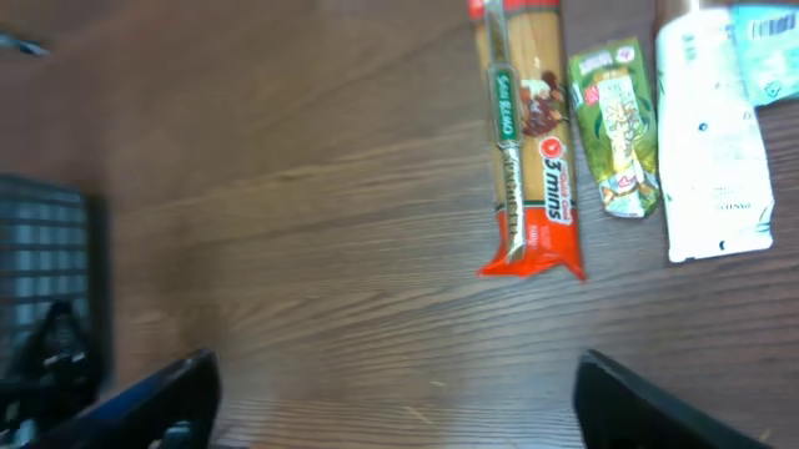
Query: Advance the TCP 60 centimeters along its approach direction: would it remain short of the white packet at column 712, row 137? Answer in JSON.
Result: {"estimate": false}
Query: Tell me how to nudge the arm so it's aiming right at the white packet at column 712, row 137. Give it in cm. Answer in JSON. Count right and up as positive.
Result: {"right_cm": 23.5, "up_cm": 0.5}
